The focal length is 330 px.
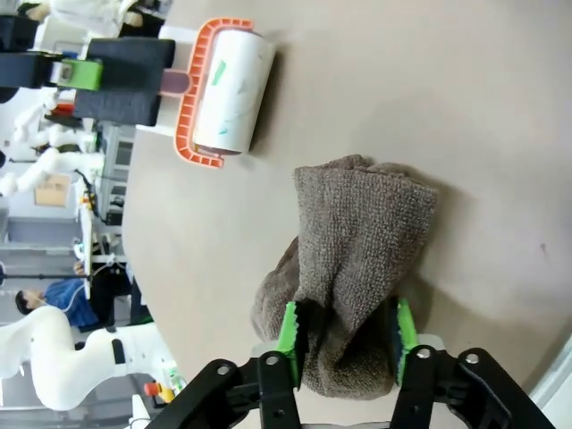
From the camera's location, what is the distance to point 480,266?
0.472 ft

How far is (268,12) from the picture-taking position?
285mm

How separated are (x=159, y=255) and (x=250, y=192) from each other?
0.891ft

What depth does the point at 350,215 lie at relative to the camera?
0.468 feet

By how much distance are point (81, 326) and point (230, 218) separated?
98.18 inches

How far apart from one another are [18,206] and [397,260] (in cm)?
538.9

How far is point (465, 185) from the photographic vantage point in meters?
0.151

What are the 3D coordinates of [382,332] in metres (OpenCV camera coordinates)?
(0.052, 0.056, 0.157)

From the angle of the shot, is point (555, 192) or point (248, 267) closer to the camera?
point (555, 192)

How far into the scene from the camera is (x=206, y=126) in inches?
10.33

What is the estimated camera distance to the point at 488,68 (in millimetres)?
135

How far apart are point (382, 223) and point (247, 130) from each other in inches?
7.02

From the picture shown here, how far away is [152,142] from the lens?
543 millimetres

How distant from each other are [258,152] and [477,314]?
22.2 cm

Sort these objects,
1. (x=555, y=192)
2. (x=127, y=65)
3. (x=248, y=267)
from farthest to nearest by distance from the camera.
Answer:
(x=248, y=267)
(x=127, y=65)
(x=555, y=192)

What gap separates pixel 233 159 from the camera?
324 millimetres

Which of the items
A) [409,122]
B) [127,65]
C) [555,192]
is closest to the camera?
[555,192]

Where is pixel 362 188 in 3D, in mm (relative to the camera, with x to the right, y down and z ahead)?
(36, -16, 140)

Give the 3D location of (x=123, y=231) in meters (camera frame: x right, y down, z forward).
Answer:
(-0.369, 0.017, 0.706)

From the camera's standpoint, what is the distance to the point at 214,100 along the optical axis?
25.4cm

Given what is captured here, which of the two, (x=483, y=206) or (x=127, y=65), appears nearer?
(x=483, y=206)

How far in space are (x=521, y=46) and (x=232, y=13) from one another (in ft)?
1.098

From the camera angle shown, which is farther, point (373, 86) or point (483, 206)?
point (373, 86)
